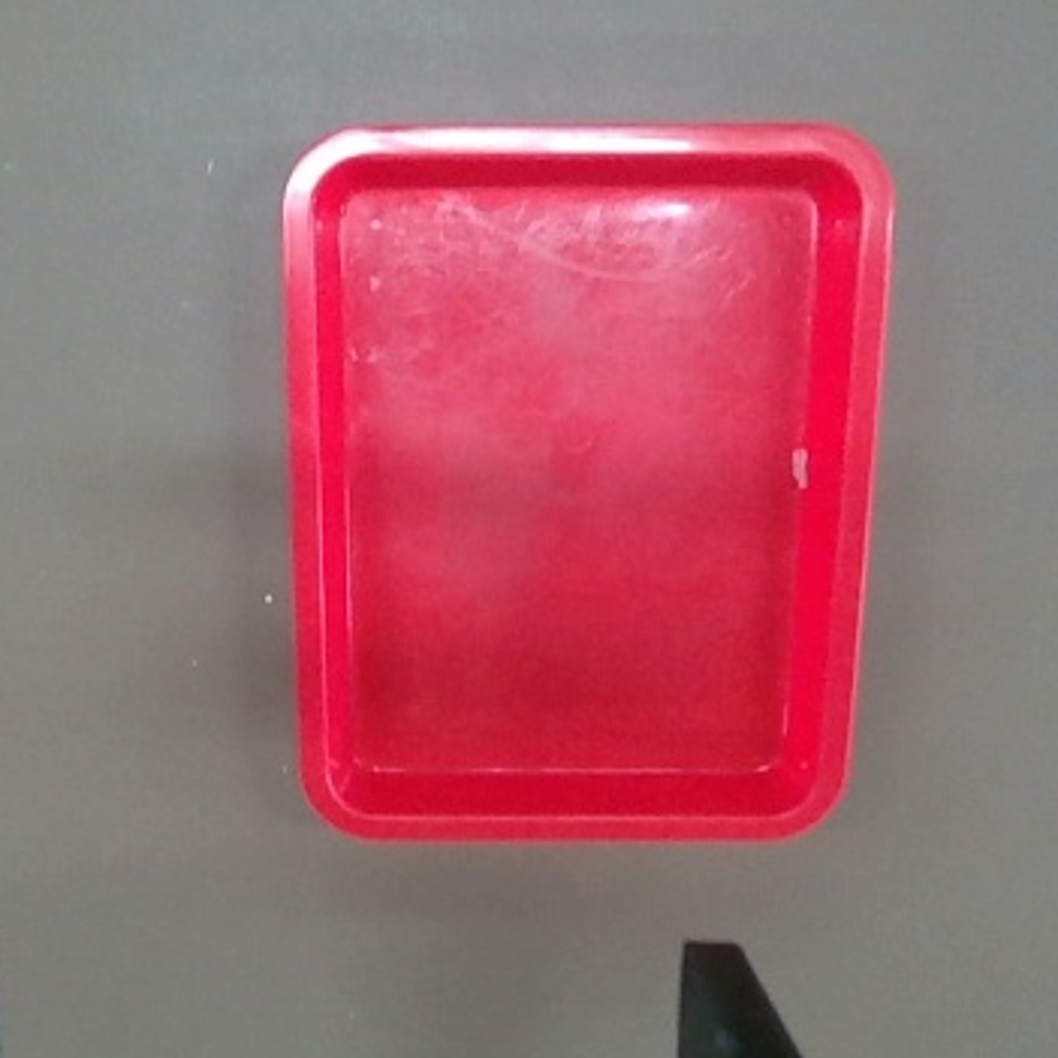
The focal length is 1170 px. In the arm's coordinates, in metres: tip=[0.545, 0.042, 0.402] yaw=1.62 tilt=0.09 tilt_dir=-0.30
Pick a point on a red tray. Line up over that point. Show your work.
Red tray: at (583, 354)
Going straight down, the gripper lands at: (421, 495)
Offset right in the picture ≈ 0.076 m
Offset up in the picture ≈ 0.066 m
Picture right, in the arm's axes = (cos(yaw), sin(yaw)) = (cos(1.62), sin(1.62)) = (-0.049, 0.999)
Picture up, in the arm's axes = (-sin(yaw), cos(yaw)) = (-0.999, -0.049)
Move = offset right × picture right + offset up × picture up = 0.076 × (-0.049, 0.999) + 0.066 × (-0.999, -0.049) = (-0.070, 0.073) m
Goal = tip + move = (0.545, 0.042) + (-0.070, 0.073) = (0.475, 0.115) m
Distance to move = √((-0.070)² + 0.073²) = 0.101 m
Lined up already (within 0.02 m)? 0.101 ≥ 0.02, so no
